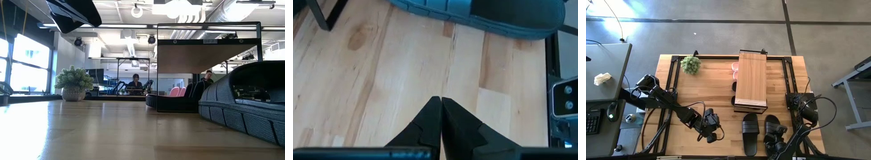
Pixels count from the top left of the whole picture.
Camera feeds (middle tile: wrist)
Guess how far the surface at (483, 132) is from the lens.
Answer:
Roughly 68 millimetres from the viewpoint.
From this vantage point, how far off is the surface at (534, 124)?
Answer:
It's about 255 millimetres away.
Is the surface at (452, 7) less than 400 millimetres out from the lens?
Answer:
yes
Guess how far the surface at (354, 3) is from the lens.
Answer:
About 248 millimetres.
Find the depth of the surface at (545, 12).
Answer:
The surface at (545, 12) sits about 271 millimetres away.
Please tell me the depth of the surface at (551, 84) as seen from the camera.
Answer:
The surface at (551, 84) sits about 276 millimetres away.
